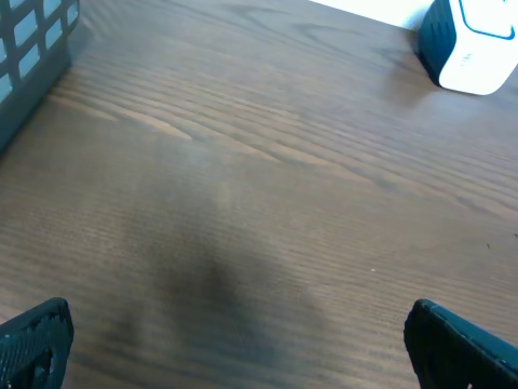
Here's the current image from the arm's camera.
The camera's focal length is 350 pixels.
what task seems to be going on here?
unclear, maybe moving an open gripper over a table
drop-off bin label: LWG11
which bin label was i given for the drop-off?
LWG11
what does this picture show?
a close view of a brown wood-grain surface with a dark lattice-sided object and a white and dark boxy object at its edges, plus two dark gripper fingers at the bottom.
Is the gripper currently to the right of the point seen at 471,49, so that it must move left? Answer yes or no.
No
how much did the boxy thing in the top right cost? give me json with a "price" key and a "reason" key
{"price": null, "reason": "can't tell the price from the photo"}
